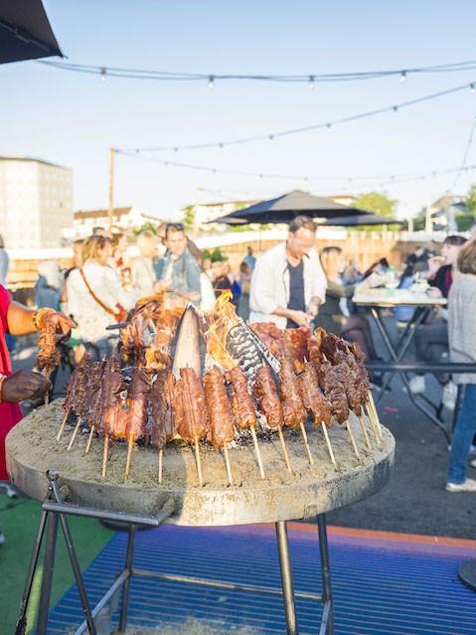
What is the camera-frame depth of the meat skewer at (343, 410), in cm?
252.7
